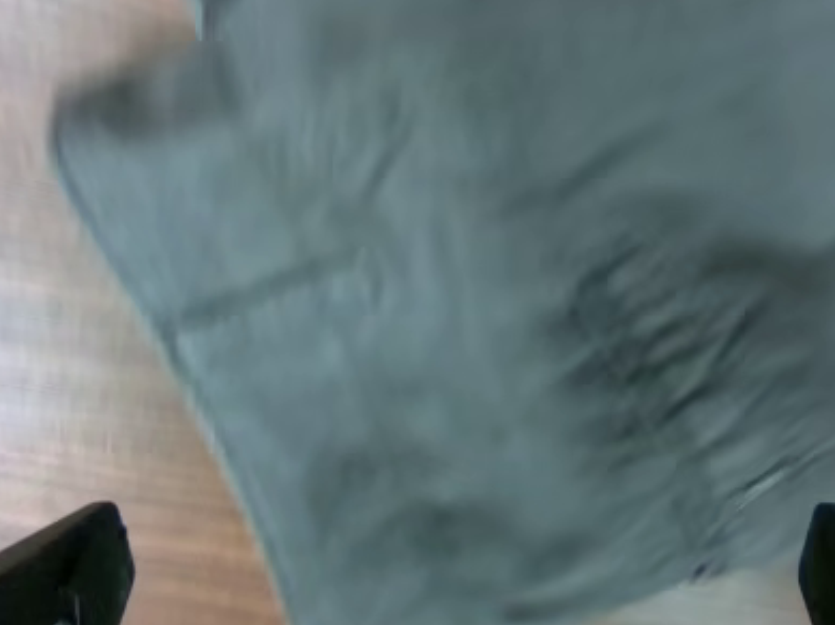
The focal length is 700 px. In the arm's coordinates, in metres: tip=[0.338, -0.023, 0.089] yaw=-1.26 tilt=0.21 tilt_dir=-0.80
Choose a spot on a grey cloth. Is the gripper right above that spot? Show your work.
Grey cloth: at (614, 205)
Going straight down, the gripper lands at: (395, 285)
Error right in the image ≈ 0.061 m
Error up in the image ≈ 0.020 m
Image right, in the arm's axes = (cos(yaw), sin(yaw)) = (cos(-1.26), sin(-1.26)) = (0.306, -0.952)
Image up, in the arm's axes = (-sin(yaw), cos(yaw)) = (0.952, 0.306)
Move = error right * image right + error up * image up = 0.061 * (0.306, -0.952) + 0.020 * (0.952, 0.306) = (0.038, -0.052) m
Target = tip + move = (0.338, -0.023) + (0.038, -0.052) = (0.376, -0.075) m
Length of the move = sqrt(0.038^2 + (-0.052)^2) = 0.064 m
Lined up (within 0.02 m)? 0.064 >= 0.02, so no
